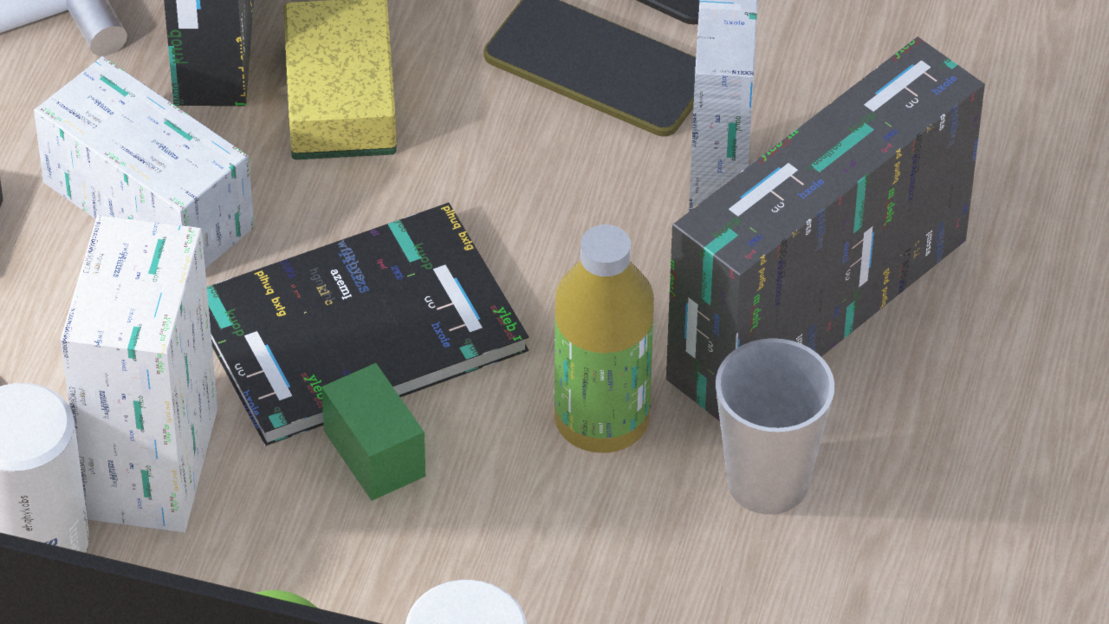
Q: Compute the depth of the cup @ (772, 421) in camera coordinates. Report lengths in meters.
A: Around 2.71 m
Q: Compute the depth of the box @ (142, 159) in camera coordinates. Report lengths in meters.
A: Around 2.79 m
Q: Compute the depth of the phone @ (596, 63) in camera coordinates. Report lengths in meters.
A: Around 2.93 m
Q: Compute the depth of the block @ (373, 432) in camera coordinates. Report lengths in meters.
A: Around 2.69 m
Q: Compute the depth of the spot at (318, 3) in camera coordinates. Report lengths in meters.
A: Around 2.92 m
